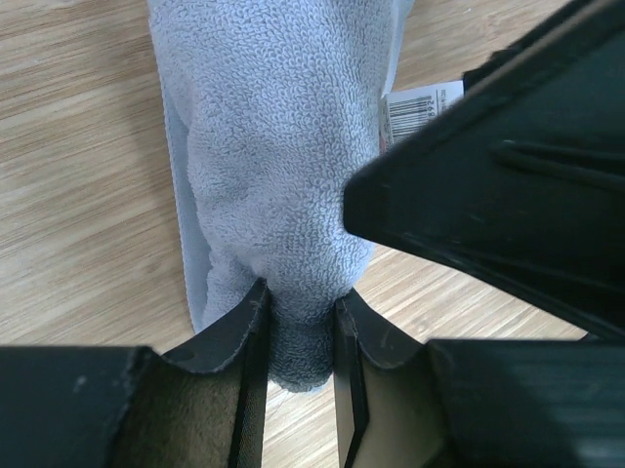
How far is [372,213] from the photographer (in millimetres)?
82

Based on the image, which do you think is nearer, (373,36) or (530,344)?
(530,344)

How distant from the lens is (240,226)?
0.117m

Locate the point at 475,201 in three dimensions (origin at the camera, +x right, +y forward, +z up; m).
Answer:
(0.029, 0.070, 0.006)

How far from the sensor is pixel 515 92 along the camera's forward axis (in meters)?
0.058

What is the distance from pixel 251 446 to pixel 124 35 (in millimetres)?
134

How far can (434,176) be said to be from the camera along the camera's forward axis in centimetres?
7.1

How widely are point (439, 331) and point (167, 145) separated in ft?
0.615

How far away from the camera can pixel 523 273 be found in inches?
2.76

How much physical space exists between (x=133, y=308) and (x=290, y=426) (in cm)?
10.9

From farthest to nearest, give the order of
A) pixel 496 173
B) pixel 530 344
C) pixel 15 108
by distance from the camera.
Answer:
1. pixel 15 108
2. pixel 496 173
3. pixel 530 344

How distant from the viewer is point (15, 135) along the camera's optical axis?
0.124 meters

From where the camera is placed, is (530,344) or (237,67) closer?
(530,344)

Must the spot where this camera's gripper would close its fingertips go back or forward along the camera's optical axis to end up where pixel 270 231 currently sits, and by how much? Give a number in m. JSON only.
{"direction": "back", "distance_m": 0.038}

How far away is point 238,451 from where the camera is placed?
0.242 feet

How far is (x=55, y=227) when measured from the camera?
136 millimetres

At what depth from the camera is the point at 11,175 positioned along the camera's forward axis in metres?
0.126

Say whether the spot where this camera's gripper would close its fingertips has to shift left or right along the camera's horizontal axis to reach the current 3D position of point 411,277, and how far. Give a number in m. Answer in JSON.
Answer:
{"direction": "right", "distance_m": 0.058}

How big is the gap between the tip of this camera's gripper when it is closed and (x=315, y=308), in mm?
34

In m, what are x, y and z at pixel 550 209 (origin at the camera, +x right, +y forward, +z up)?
(0.040, 0.064, 0.005)

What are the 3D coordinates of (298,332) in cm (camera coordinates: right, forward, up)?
(-0.5, 11.8, -3.0)

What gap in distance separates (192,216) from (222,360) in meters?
0.094

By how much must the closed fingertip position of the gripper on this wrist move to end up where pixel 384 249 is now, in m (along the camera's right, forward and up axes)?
(0.041, 0.053, 0.011)

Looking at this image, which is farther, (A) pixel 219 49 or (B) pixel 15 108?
(B) pixel 15 108

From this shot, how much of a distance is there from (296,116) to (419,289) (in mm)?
148

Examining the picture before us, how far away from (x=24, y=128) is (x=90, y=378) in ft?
0.423

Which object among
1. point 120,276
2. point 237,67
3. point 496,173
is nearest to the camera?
point 496,173
